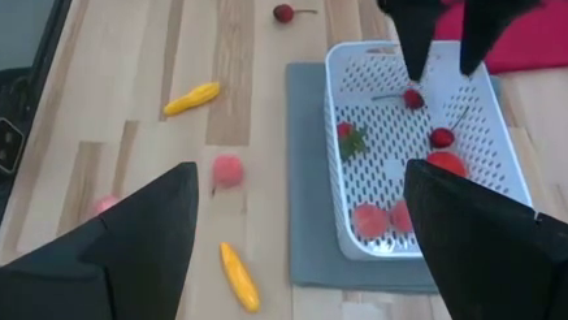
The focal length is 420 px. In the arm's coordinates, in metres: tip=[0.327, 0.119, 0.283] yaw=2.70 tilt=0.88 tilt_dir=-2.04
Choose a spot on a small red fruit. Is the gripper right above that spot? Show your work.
Small red fruit: pixel (441, 138)
Going straight down, the gripper lands at: (263, 293)
Offset right in the image ≈ 0.180 m
Offset up in the image ≈ 0.141 m
Image right, in the arm's axes = (cos(yaw), sin(yaw)) = (cos(2.70), sin(2.70)) = (-0.904, 0.427)
Image up, in the arm's axes = (-sin(yaw), cos(yaw)) = (-0.427, -0.904)
Move = offset right · image right + offset up · image up = 0.180 · (-0.904, 0.427) + 0.141 · (-0.427, -0.904) = (-0.223, -0.051) m
New position = tip + move = (0.327, 0.119) + (-0.223, -0.051) = (0.104, 0.068) m
Distance to move = √((-0.223)² + (-0.051)²) = 0.229 m
Lined up (within 0.02 m)? 0.229 ≥ 0.02, so no
